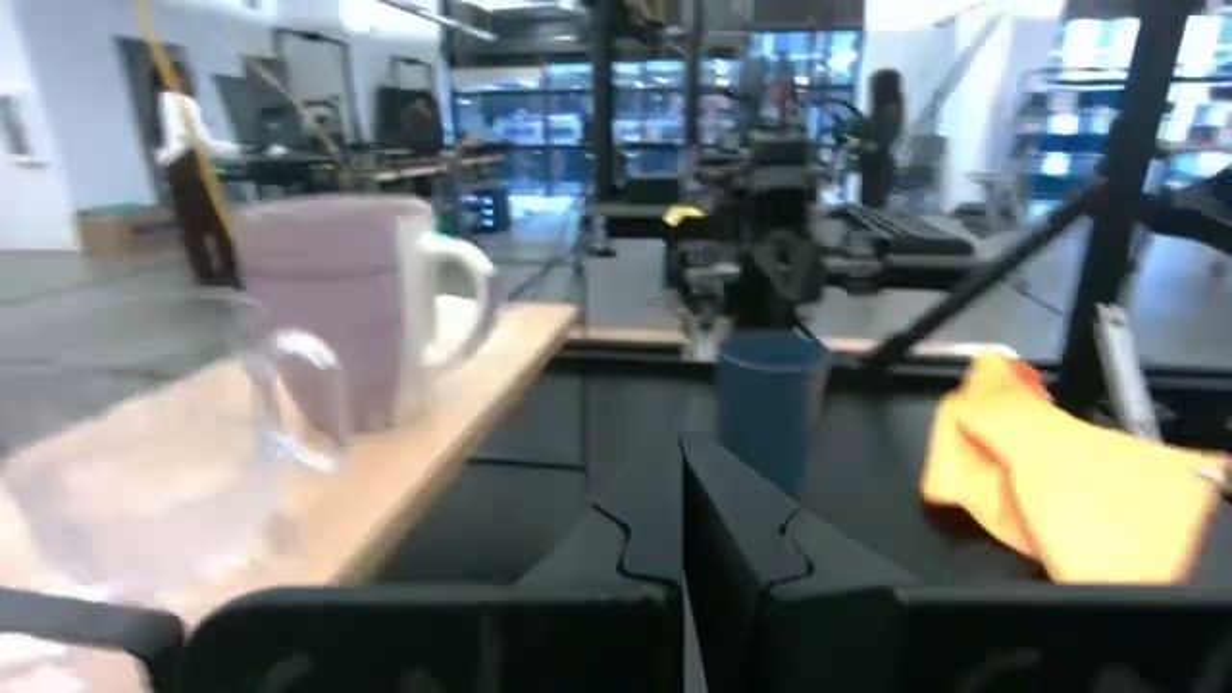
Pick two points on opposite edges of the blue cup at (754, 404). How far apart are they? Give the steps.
Real span: about 7.5 cm
Opposite edges: (719, 397), (815, 418)
Apparent span = sqrt((815 - 719)^2 + (418 - 397)^2) = 98 px
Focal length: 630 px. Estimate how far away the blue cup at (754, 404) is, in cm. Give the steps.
Distance = focal length * real span / apparent span = 630 * 7.5 / 98 = 48.2 cm
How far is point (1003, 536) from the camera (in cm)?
44.2
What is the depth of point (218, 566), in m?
0.202
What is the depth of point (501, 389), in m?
0.353
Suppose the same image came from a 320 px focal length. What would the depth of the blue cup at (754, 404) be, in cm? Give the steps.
Distance = focal length * real span / apparent span = 320 * 7.5 / 98 = 24.5 cm
